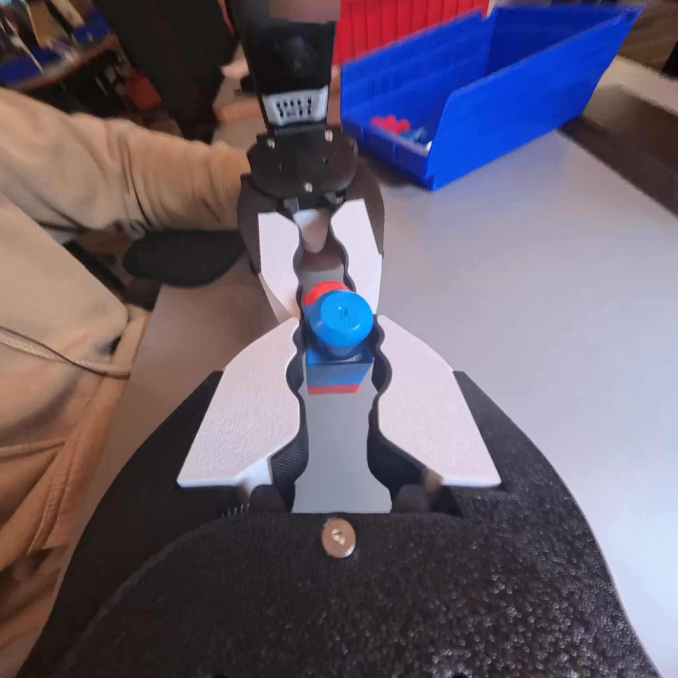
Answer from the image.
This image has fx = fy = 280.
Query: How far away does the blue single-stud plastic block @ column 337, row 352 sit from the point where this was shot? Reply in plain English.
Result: The camera is 12.2 cm from the blue single-stud plastic block @ column 337, row 352.
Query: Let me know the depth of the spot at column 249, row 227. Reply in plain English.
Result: Roughly 19.0 cm.
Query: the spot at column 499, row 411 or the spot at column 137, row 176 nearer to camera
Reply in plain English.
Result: The spot at column 499, row 411 is closer to the camera.
